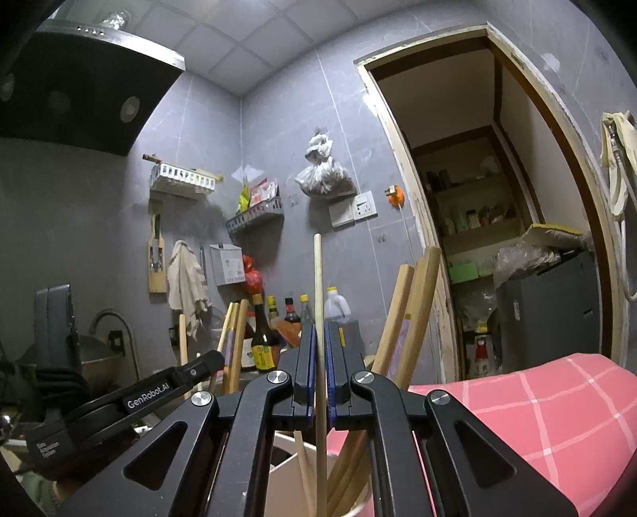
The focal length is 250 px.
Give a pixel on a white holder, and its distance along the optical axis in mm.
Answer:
(287, 449), 138 mm

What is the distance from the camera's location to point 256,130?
1.170 metres

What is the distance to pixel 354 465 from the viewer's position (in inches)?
3.31

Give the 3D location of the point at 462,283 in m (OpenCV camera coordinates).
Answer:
(1.146, 0.138, 1.673)

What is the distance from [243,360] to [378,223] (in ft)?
2.204

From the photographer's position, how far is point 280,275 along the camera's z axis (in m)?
1.015

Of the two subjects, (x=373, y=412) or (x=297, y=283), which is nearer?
(x=373, y=412)

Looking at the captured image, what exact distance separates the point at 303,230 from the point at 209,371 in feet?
2.697

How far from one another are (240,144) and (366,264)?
1.002 metres

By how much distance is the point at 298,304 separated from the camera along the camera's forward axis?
0.958 meters

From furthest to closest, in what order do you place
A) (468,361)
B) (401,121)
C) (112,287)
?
(401,121) > (468,361) > (112,287)

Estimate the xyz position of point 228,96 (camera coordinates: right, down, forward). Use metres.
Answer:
(-0.556, -1.082, 1.212)

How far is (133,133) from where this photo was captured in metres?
0.566

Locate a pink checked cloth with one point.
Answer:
(538,418)

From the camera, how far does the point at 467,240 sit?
5.670 feet

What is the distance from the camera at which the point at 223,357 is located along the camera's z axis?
19.3 cm

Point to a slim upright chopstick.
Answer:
[317,278]

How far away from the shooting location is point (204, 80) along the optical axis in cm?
104.8

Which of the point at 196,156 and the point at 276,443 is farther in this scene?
the point at 196,156

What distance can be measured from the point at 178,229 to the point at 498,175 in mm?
2231
